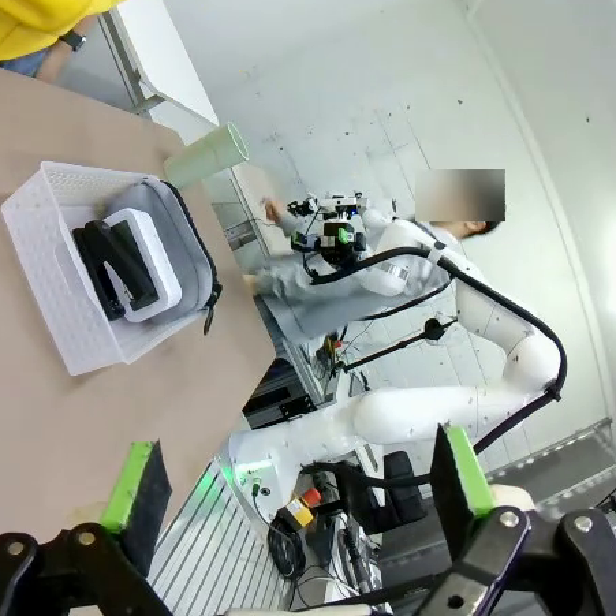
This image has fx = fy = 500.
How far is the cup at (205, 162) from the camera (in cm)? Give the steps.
True size ≈ 7.4 cm
Opposite edges: (195, 142), (211, 175)
Apparent size = √((211 - 195)² + (175 - 142)²) = 37 px
Depth = focal length · true size / apparent size = 500 · 7.4 / 37 = 100.0 cm
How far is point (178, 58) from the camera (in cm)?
153.7
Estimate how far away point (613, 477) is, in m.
2.823
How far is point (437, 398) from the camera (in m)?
0.932
